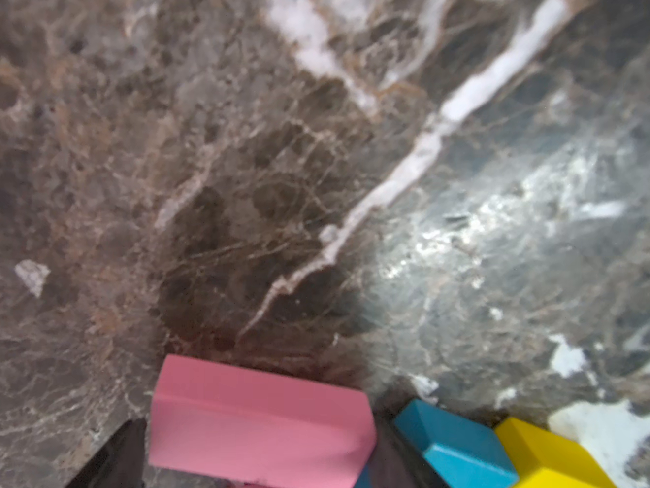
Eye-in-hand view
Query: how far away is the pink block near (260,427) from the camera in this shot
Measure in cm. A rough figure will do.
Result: 8
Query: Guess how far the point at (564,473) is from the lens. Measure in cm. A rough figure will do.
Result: 10
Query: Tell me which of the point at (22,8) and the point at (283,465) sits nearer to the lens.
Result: point at (22,8)
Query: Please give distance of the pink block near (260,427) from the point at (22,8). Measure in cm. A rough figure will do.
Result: 10
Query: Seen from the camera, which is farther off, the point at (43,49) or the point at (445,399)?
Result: point at (445,399)
